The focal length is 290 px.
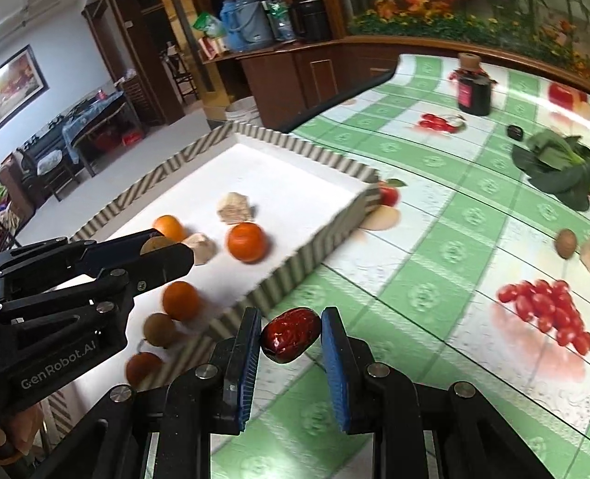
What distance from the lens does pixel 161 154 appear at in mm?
2548

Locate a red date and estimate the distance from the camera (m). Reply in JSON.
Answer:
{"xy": [290, 334], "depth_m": 0.110}

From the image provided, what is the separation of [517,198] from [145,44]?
395.0 cm

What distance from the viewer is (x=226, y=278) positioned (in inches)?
8.93

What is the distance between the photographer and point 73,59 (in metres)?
2.818

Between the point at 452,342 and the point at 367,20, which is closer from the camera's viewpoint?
the point at 452,342

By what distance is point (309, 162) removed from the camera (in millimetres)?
285

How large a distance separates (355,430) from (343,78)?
152.3 centimetres

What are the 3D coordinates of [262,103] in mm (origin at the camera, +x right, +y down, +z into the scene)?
(-191, -824, 1593)

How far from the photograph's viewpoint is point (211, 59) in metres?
1.596

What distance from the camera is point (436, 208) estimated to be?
234mm

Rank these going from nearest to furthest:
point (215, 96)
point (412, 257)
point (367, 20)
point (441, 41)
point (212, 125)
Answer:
1. point (412, 257)
2. point (441, 41)
3. point (367, 20)
4. point (215, 96)
5. point (212, 125)

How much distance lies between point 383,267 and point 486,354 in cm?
10.0

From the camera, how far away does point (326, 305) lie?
0.196 meters

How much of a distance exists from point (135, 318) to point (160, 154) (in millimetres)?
2798

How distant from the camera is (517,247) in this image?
18.4cm

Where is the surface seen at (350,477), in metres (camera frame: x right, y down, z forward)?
(0.031, 0.127, 0.112)

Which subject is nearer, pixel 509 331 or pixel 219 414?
pixel 219 414
